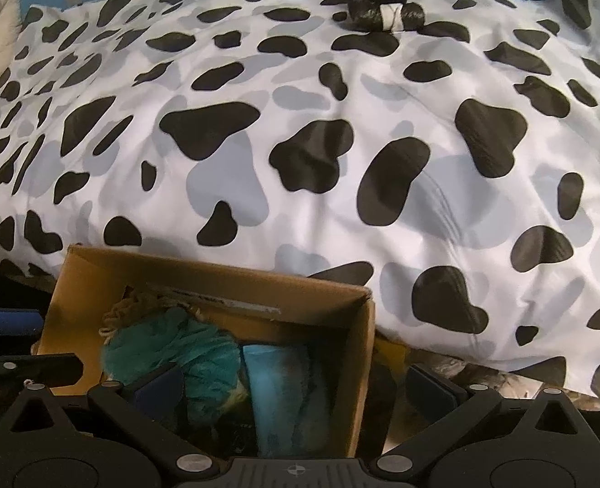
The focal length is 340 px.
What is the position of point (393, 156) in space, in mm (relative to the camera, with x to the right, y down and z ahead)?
(73, -70, 258)

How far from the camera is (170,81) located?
1.158 ft

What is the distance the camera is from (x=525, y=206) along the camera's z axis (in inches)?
8.73

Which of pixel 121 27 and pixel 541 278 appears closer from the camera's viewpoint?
pixel 541 278

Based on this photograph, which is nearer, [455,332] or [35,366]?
[35,366]

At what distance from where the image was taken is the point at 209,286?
0.246 metres

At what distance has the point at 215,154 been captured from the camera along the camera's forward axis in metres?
0.291

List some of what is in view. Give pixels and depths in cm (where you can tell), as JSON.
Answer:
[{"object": "teal mesh bath pouf", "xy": [191, 355]}, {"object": "open cardboard box", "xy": [360, 332]}, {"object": "light blue cloth", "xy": [273, 387], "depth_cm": 26.1}, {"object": "white band", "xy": [385, 13]}]

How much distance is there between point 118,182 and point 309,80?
0.702 feet

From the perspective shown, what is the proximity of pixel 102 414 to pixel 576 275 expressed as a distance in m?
0.304

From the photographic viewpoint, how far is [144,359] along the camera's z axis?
0.241 m

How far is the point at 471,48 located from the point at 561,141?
0.151 meters

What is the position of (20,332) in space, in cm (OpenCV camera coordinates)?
(-19.7, 5.5, 17.4)

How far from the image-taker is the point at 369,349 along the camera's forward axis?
17.9 centimetres

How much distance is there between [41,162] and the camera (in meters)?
0.336

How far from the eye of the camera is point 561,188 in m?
0.231

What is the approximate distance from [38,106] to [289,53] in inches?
16.86

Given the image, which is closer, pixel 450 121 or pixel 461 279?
pixel 461 279
